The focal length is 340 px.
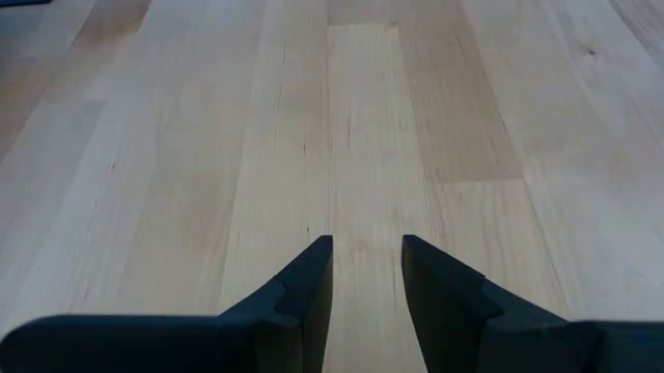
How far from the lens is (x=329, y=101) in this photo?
0.195 metres

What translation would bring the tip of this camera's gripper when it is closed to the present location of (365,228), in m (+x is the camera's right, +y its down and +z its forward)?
(0.004, -0.001, 0.045)

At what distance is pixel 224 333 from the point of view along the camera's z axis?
35 millimetres

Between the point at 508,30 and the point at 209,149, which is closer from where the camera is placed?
the point at 209,149

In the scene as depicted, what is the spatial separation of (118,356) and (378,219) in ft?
0.418

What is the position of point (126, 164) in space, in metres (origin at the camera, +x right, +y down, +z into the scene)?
(-0.114, -0.014, 0.183)

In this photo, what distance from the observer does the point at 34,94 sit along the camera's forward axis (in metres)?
0.217

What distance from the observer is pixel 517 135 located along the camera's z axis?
0.569 feet

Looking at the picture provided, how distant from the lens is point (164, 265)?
152 millimetres

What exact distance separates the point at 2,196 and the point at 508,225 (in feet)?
0.844

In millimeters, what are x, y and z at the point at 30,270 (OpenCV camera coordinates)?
(-142, 38, 156)

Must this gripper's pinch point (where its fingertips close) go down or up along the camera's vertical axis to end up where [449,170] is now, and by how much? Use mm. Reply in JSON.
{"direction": "up", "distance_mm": 29}

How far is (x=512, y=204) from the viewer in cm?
15.5

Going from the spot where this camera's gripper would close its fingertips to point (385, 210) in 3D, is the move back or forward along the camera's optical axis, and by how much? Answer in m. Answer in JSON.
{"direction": "forward", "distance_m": 0.048}

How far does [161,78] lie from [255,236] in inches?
5.31

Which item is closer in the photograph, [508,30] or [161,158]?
[161,158]

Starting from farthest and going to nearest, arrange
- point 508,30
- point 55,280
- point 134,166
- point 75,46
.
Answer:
point 75,46 → point 508,30 → point 134,166 → point 55,280

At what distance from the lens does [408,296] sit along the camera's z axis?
0.099 m

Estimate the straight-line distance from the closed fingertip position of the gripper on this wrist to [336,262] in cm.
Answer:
4.1

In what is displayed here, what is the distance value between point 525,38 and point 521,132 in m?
0.077

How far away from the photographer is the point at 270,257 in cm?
15.1

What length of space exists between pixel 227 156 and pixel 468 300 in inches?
5.82

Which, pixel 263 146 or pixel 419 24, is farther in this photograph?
pixel 419 24

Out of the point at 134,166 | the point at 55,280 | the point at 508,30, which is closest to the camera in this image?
the point at 55,280

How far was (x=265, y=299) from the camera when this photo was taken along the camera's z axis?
0.064 metres

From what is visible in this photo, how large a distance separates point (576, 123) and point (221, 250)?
19.0 cm

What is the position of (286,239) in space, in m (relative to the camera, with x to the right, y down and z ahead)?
(-0.022, 0.023, 0.154)
